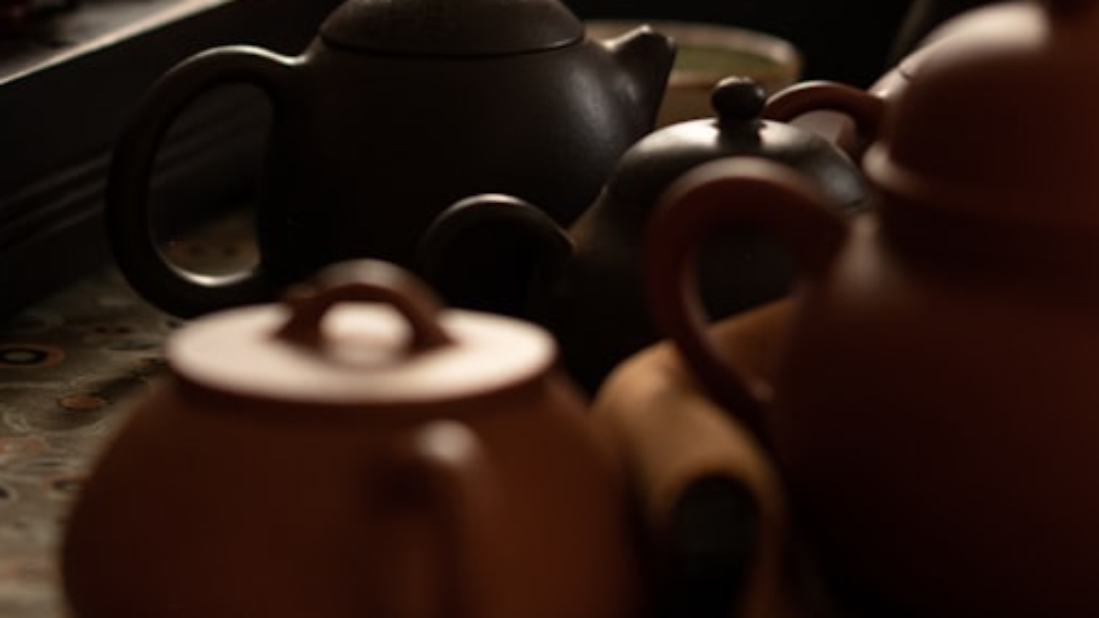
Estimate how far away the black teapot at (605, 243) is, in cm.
88.7
